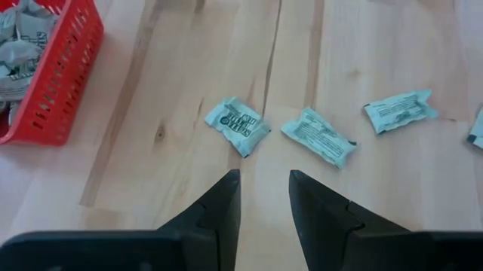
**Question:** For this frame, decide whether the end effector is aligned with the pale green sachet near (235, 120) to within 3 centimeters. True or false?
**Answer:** true

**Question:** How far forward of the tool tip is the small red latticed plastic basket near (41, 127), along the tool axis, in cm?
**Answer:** 6.9

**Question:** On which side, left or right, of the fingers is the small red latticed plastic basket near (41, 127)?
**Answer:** left

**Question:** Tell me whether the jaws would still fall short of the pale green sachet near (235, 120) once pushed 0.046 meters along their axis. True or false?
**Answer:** true

